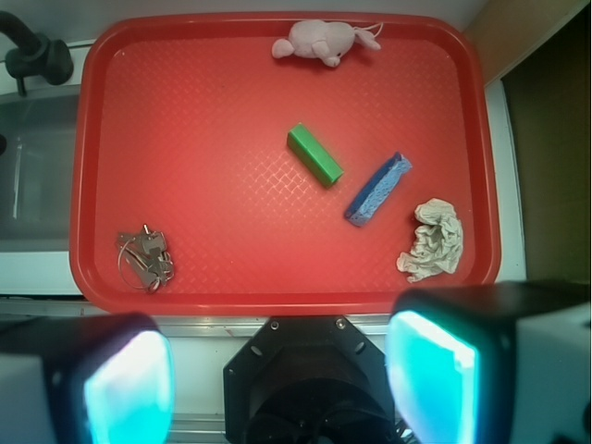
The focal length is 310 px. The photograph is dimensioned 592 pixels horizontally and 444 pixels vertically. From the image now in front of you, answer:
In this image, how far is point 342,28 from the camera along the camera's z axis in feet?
0.981

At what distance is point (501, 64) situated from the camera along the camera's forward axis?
28.6cm

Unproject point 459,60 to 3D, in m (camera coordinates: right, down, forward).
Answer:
(0.198, -0.184, 0.321)

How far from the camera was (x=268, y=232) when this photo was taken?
1.004 ft

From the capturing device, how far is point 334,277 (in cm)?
30.2

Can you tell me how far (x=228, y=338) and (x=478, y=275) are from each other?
0.256m

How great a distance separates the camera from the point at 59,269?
305mm

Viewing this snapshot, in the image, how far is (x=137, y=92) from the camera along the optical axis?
0.318 metres

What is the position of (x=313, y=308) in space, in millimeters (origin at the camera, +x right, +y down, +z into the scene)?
(29, 75, 281)

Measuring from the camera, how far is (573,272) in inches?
10.18

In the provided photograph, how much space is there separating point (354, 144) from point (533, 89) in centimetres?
19.2

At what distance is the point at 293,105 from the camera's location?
1.046 feet

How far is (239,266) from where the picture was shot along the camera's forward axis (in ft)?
0.991

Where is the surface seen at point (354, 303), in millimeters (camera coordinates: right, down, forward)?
(68, 72, 282)

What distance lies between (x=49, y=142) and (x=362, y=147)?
1.115 ft

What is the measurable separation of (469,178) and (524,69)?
0.129m

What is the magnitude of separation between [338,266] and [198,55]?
0.884 feet

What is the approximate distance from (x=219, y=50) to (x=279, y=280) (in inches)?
9.98
